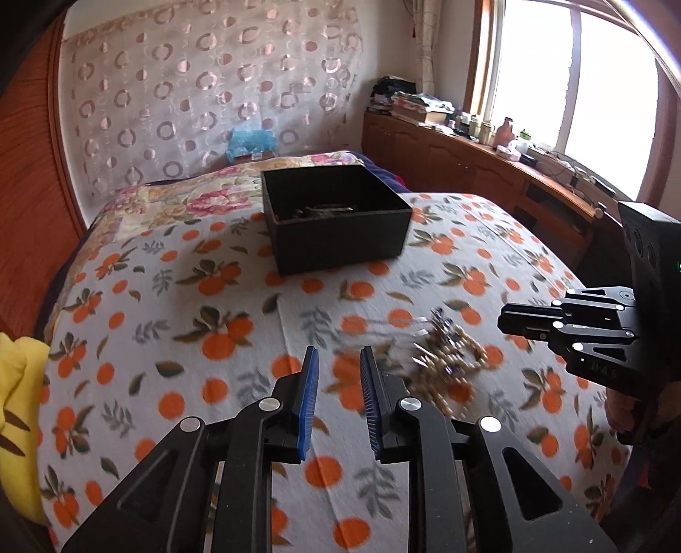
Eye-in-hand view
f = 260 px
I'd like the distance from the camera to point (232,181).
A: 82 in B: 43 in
B
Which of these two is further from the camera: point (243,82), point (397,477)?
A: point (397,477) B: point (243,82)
B
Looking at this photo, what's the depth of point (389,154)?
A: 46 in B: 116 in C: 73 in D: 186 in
C
